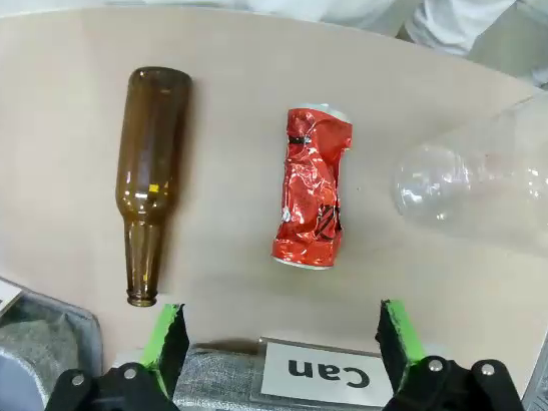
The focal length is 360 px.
### From where the camera sits, does the counter at x=235, y=88 lie nearer than the Can basket at x=217, y=372?
no

### Judging from the image, how far is the brown bottle at x=151, y=174 from point x=370, y=408?
9.7in

### What is the distance between the camera and the crushed red can at x=309, y=186?
10.9in

### From this vantage point, how far off is the brown bottle at x=151, y=174?
10.7in

### How much distance separates the camera from point x=4, y=304?
11.4in

